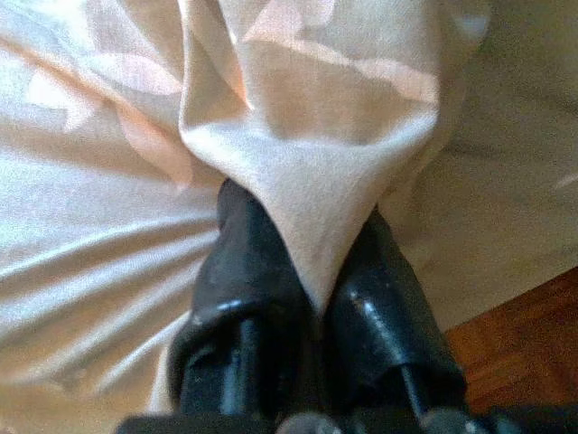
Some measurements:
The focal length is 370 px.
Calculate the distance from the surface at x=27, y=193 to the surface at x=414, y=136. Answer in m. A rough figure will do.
Straight line: 0.09 m.
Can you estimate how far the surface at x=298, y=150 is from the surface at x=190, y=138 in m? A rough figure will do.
Best guess: 0.03 m.
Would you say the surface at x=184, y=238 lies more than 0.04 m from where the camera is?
Yes
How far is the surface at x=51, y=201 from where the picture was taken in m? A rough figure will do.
Looks like 0.09 m.
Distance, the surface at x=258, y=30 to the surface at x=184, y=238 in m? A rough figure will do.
Just about 0.05 m.
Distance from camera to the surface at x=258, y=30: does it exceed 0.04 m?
Yes
